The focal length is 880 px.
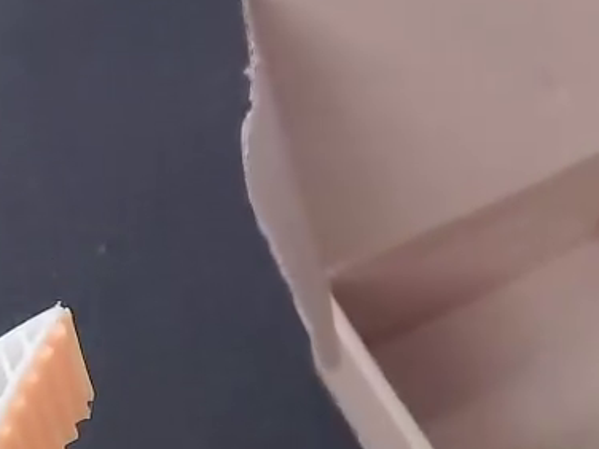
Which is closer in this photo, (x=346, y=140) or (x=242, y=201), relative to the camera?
(x=346, y=140)

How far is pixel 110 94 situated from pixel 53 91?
3.9 cm

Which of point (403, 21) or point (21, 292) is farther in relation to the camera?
point (21, 292)

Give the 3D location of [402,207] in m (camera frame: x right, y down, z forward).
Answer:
(0.040, -0.006, 0.340)

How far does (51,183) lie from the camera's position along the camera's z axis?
0.47m

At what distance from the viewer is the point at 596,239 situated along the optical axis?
1.448ft

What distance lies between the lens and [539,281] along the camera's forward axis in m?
0.43

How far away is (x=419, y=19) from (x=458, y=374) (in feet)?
0.57

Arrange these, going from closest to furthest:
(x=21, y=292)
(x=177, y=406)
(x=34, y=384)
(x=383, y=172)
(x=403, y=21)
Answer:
(x=34, y=384)
(x=403, y=21)
(x=383, y=172)
(x=177, y=406)
(x=21, y=292)

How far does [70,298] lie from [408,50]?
222mm

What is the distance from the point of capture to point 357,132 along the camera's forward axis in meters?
0.32

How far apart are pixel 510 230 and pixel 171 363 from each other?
0.17 metres

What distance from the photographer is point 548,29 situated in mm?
332

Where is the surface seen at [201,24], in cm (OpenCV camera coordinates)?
(-6.4, -12.5, 54.1)

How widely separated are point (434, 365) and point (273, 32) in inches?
7.42

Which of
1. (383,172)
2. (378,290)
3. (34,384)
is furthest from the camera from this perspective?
(378,290)

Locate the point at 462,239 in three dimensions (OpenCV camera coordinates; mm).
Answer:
(69, 7, 370)

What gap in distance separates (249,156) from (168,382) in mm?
209

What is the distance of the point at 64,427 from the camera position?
0.400ft

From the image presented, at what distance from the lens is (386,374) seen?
1.324 ft

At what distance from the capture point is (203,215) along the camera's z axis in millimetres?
459

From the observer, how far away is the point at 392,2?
0.30 meters

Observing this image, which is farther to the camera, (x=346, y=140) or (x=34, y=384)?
(x=346, y=140)
